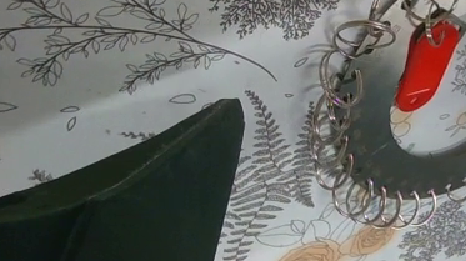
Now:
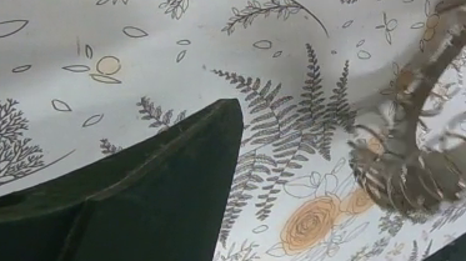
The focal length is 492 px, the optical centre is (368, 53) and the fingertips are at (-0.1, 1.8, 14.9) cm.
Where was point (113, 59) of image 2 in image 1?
out of view
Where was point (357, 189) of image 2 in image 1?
[361, 230]
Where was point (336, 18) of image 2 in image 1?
[282, 57]
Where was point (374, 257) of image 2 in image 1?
out of view
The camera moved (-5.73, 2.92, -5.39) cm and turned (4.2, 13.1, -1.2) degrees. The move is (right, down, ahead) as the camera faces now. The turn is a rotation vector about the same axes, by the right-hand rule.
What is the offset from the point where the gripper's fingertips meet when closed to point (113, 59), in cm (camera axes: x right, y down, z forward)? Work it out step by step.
Match in image 1: out of view, so can't triangulate
Estimated depth ≈ 16.4 cm
Right of the camera = (x − centre x) × depth ÷ focal length = (113 − 368) × 16.4 ÷ 492 = -8.5 cm
Down from the camera = (y − centre y) × depth ÷ focal length = (59 − 53) × 16.4 ÷ 492 = 0.2 cm
Offset = (right, down, depth) − fingertips = (-8.5, 0.2, 16.4) − (-0.1, 1.8, 14.9) = (-8.4, -1.6, 1.5) cm
Between the fingers? no
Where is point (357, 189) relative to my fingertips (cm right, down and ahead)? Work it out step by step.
Match in image 1: (361, 230)
Lens distortion: small
Without the rotation = (361, 230) rotated by (-4.2, -13.1, 1.2) degrees = (240, 277)
Shift in x = 240 − 357 = -117 px
Pixels from centre = 240 − 368 = -128 px
Depth = (focal length × move right − pixels from centre × move ahead) ÷ shift = (492 × (-5.73) − (-128) × (-5.39)) ÷ (-117) = (-2819.16 − 689.92) ÷ (-117) = -3509.08 ÷ (-117) = 30.0 cm
Right of the camera = (x − centre x) × depth ÷ focal length = (357 − 368) × 30.0 ÷ 492 = -0.7 cm
Down from the camera = (y − centre y) × depth ÷ focal length = (189 − 53) × 30.0 ÷ 492 = 8.3 cm
Offset = (right, down, depth) − fingertips = (-0.7, 8.3, 30.0) − (-0.1, 1.8, 14.9) = (-0.6, 6.5, 15.1) cm
Between the fingers? no
